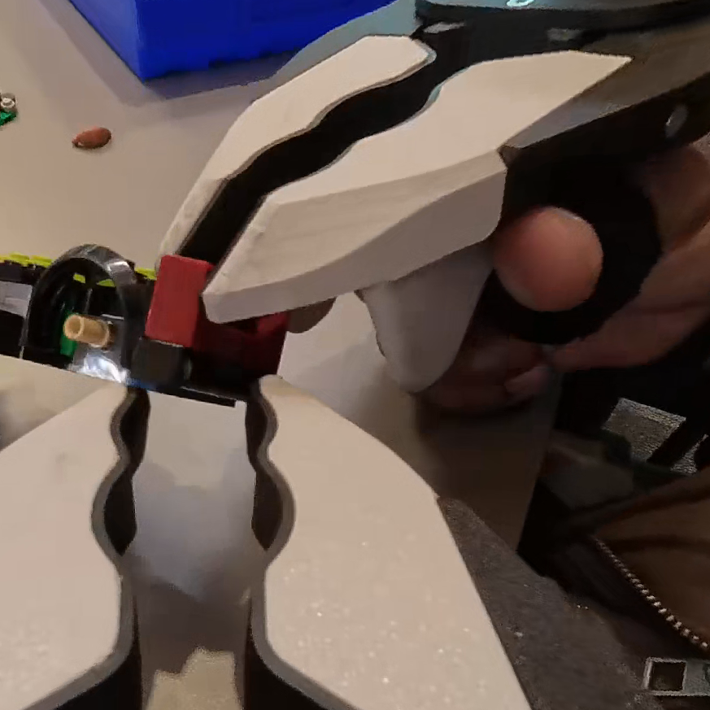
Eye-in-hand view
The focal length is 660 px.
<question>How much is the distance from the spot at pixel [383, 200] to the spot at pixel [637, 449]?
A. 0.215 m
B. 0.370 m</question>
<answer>A.</answer>
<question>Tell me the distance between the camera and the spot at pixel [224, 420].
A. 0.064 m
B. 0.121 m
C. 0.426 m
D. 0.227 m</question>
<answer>D.</answer>
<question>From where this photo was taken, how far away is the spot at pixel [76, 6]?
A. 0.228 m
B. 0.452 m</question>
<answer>B.</answer>
